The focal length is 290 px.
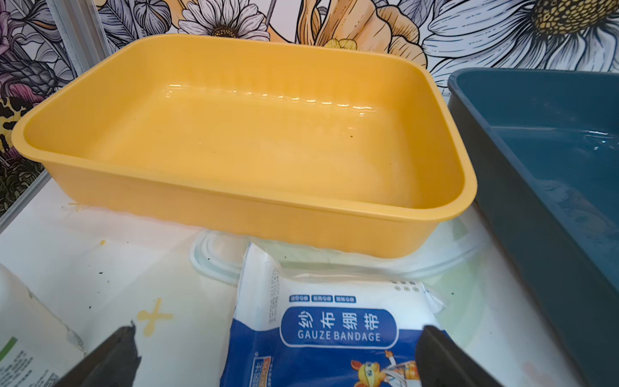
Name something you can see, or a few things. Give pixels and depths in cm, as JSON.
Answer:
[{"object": "gauze bandage packet", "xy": [323, 358], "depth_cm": 15.7}, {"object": "table", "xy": [125, 269], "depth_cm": 20.4}]

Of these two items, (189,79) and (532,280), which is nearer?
(532,280)

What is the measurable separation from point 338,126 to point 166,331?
10.46 inches

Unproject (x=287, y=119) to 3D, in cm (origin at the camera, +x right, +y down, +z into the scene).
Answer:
(-2.9, -8.7, 35.4)

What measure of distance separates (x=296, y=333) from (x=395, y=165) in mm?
201

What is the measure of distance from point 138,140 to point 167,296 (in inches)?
7.16

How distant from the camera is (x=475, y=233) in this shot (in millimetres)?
265

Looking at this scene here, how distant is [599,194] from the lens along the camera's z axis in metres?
0.317

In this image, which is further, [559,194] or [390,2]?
[390,2]

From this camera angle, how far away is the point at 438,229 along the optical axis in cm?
26.4

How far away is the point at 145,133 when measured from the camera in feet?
1.010

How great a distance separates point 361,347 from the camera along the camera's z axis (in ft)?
0.531

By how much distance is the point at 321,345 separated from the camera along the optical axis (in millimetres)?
158

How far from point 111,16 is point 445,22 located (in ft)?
1.455

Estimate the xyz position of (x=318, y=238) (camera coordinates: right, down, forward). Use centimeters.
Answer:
(0.5, 3.0, 21.3)

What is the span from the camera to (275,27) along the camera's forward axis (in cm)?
37.9

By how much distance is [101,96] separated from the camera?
278 millimetres
